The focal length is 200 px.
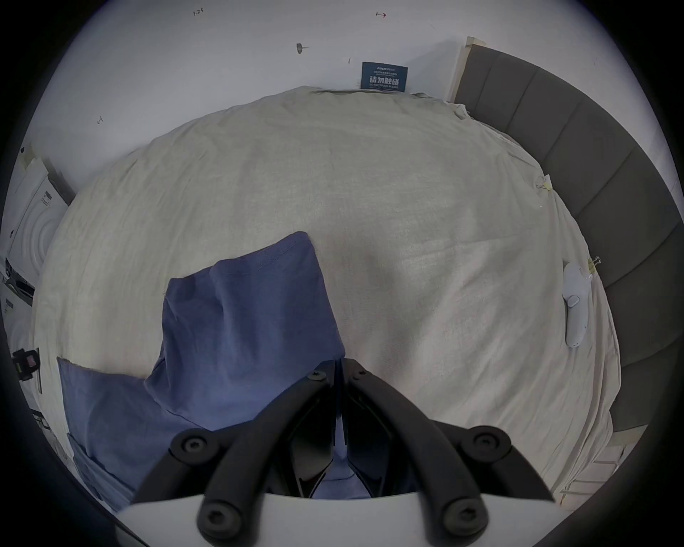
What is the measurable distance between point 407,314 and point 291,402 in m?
0.131

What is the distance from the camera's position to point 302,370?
14.3 cm

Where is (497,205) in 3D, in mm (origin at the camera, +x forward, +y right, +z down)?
(229, 228, -101)

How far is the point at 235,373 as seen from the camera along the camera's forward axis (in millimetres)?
142

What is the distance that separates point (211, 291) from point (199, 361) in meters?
0.069

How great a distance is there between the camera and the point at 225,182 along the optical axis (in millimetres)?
247

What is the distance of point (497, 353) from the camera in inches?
6.05

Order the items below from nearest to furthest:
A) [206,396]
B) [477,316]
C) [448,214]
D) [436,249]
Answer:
1. [206,396]
2. [477,316]
3. [436,249]
4. [448,214]

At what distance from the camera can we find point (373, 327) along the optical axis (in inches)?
6.58

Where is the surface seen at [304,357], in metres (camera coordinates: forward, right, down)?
(0.147, -0.029, 0.064)

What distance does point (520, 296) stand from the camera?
0.578 ft

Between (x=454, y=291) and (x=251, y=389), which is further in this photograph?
(x=454, y=291)

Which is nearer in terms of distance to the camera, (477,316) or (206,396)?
(206,396)

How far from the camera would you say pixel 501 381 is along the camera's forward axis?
14.2cm

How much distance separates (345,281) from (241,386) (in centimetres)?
13.1

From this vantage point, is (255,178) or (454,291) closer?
(454,291)

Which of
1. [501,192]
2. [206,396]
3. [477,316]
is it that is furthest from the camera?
[501,192]

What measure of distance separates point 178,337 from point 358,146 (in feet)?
1.153

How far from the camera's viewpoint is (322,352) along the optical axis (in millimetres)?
149

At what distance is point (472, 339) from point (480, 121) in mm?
618

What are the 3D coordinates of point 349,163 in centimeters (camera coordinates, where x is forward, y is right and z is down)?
(25.9, 1.0, -15.5)

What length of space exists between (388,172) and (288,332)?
0.773 feet

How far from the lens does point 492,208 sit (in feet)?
0.745
